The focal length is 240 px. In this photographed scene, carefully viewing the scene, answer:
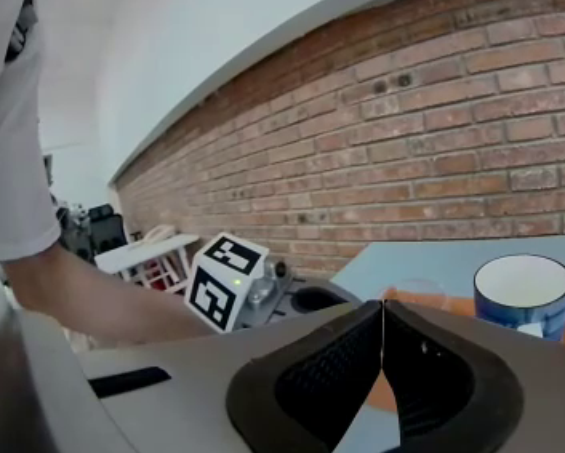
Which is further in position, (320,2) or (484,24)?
(320,2)

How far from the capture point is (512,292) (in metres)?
0.12

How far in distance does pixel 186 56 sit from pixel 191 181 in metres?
0.70

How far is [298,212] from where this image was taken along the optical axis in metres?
0.89

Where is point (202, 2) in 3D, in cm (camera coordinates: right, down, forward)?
(-40.3, -84.1, 77.9)

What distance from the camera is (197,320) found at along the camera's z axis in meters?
0.28

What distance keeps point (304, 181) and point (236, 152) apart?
15.68 inches

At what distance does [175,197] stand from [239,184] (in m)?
0.84

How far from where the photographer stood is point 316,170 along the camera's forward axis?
76.9 centimetres

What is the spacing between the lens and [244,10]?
2.044 feet

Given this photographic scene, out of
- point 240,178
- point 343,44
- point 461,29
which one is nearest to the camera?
point 461,29

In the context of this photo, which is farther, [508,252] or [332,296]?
[508,252]

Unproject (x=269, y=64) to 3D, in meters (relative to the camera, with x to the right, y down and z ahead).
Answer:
(-0.082, -0.557, 0.777)

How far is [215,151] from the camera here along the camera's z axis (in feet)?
3.89

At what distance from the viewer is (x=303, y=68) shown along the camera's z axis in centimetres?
68.0

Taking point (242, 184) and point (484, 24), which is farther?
point (242, 184)

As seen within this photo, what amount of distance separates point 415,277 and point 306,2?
704 mm

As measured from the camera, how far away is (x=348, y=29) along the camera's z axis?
1.739ft

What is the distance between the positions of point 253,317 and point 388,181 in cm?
51.0

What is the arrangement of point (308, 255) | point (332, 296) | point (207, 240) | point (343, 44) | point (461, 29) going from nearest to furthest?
point (332, 296)
point (461, 29)
point (343, 44)
point (308, 255)
point (207, 240)

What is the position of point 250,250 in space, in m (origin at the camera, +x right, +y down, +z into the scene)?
(-0.036, 0.027, 0.293)

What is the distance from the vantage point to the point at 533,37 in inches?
8.60

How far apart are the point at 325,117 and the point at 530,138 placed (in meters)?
0.56
